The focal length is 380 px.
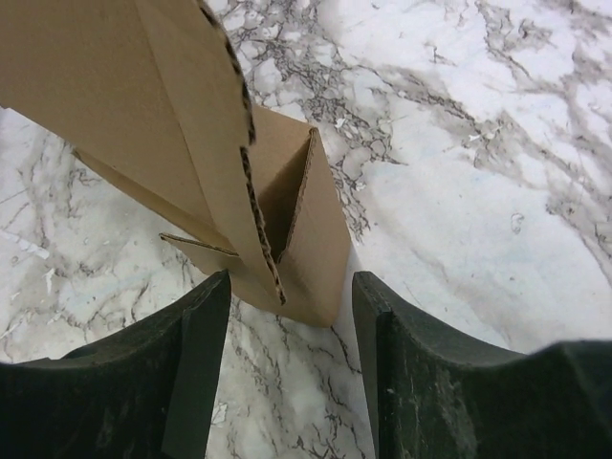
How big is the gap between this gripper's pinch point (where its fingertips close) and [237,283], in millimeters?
36

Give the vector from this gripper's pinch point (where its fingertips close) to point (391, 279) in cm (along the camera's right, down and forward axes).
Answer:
(5.1, 0.7, 4.9)

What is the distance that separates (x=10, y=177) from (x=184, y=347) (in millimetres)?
320

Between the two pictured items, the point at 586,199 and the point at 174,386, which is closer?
the point at 174,386

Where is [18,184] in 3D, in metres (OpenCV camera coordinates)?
(-0.238, -0.039, 0.306)

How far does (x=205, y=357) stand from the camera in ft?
0.362

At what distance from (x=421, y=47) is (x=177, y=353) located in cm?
27.4

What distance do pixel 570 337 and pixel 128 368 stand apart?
0.600ft

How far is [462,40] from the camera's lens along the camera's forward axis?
10.60 inches

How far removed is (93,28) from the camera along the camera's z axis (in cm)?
8.3

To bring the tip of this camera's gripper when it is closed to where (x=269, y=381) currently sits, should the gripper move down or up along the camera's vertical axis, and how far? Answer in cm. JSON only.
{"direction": "down", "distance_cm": 5.7}

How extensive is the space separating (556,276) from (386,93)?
157 mm

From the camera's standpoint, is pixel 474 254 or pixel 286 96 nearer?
pixel 474 254

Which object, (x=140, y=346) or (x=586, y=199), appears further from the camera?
(x=586, y=199)

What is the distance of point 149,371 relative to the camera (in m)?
0.072

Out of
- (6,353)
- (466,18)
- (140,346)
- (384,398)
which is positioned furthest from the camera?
(466,18)

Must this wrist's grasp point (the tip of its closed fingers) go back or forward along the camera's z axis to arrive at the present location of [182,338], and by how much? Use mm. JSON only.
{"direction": "back", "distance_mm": 59}

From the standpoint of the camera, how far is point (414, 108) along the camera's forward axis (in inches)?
9.81

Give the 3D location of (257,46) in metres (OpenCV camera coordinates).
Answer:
(-0.043, -0.158, 0.320)

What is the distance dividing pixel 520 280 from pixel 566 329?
0.028m

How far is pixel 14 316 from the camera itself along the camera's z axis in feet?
0.796

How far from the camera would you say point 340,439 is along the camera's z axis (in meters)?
0.169

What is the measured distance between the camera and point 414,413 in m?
0.071

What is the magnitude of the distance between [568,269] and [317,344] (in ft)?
0.420

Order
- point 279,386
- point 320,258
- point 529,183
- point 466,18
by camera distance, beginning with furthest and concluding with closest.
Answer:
point 466,18
point 529,183
point 279,386
point 320,258

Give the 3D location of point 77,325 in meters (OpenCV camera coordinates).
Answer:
(-0.141, 0.058, 0.229)

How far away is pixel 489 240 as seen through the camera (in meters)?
0.196
